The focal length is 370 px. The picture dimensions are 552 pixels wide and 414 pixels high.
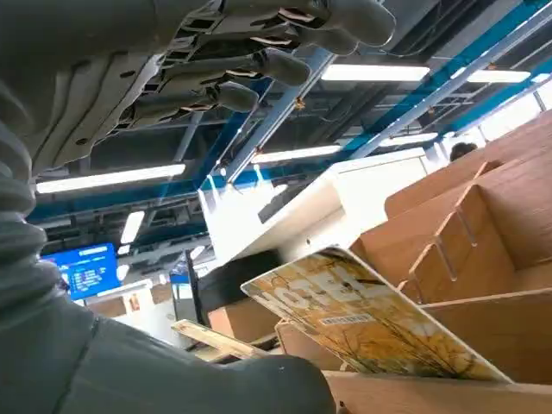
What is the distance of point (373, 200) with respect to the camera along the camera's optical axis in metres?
0.555

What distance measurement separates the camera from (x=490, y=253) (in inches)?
6.95

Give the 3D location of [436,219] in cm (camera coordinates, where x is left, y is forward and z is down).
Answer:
(-9.6, 21.5, 0.7)

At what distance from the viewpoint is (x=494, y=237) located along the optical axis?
0.183 m

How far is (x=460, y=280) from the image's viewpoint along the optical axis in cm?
15.8

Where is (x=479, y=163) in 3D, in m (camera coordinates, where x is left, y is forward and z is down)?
(-0.118, 0.205, -0.025)

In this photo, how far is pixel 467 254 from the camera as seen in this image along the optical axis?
0.167 metres

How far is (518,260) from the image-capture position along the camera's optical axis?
18.0cm

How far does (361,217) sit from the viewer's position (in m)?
0.542

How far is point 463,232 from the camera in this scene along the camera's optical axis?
0.561ft

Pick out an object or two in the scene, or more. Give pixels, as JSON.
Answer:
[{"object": "yellow patterned card", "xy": [363, 320]}]
